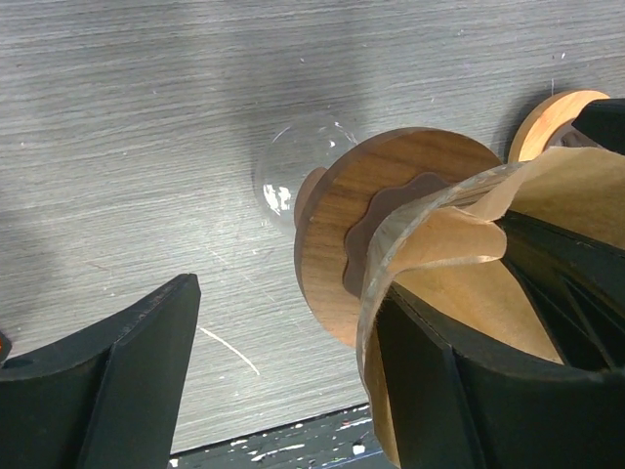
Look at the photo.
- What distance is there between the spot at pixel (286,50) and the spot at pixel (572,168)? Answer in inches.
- 8.1 inches.
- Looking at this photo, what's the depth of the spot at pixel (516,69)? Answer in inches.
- 12.8 inches.
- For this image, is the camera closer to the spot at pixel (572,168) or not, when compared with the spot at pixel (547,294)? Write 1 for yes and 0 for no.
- 1
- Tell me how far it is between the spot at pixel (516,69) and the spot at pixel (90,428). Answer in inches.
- 14.0 inches.
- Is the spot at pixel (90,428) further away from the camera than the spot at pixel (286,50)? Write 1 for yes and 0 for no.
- 0
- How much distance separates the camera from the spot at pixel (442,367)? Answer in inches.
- 3.3 inches.
